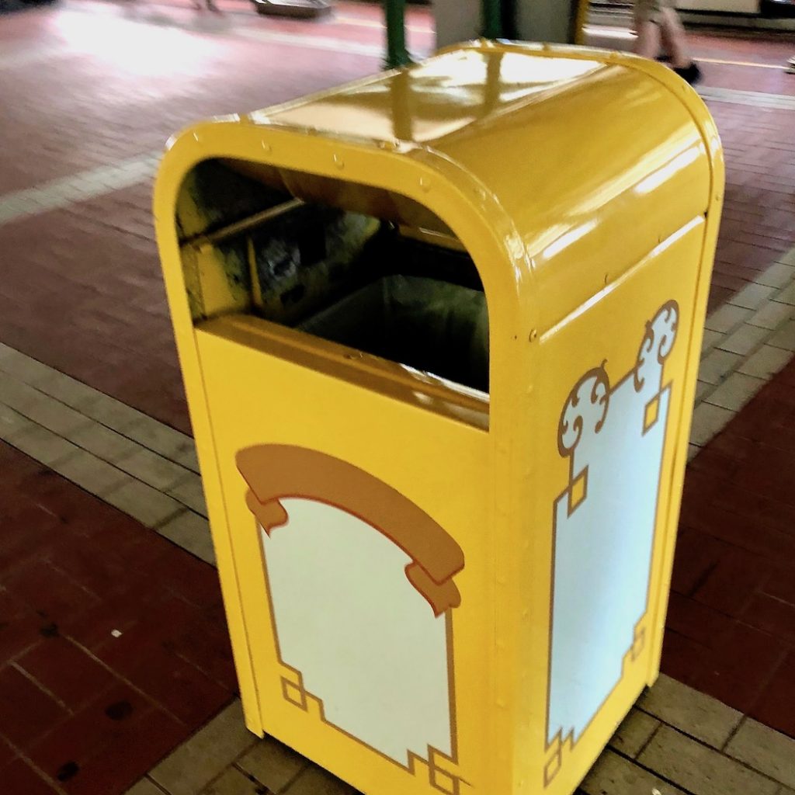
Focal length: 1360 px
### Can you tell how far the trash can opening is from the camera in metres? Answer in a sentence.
It's 1.63 metres away.

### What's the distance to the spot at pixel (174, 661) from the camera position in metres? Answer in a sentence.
The camera is 1.94 metres from the spot at pixel (174, 661).

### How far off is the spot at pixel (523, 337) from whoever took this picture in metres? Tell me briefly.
Around 1.26 metres.

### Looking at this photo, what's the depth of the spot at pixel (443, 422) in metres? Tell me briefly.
About 1.34 metres from the camera.

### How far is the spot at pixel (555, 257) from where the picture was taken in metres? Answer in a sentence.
That's 1.27 metres.

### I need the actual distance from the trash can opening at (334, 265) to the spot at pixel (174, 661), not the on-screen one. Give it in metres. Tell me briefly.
About 0.66 metres, straight-line.

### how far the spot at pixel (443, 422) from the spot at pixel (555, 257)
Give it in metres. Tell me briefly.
~0.20 metres

